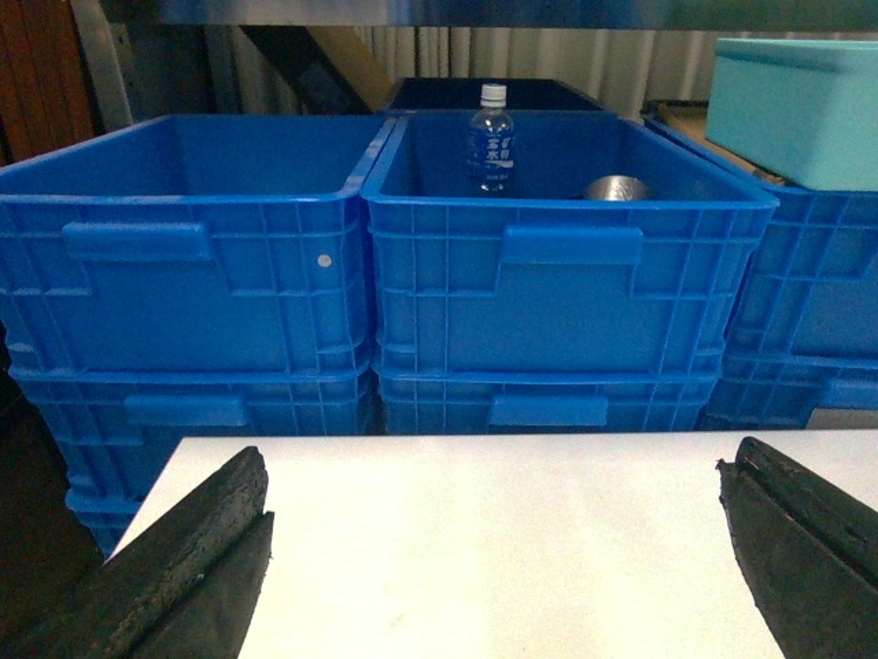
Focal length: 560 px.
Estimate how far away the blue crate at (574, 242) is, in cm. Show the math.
Real size ≈ 29.5 cm
Endpoints: (374, 240), (756, 244)
Size in pixels = √((756 - 374)² + (244 - 240)²) = 382 px
Depth = focal length × real size / size in pixels = 560 × 29.5 / 382 = 43.2 cm
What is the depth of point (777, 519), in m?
0.086
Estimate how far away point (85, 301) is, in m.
0.439
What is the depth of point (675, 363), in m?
0.481
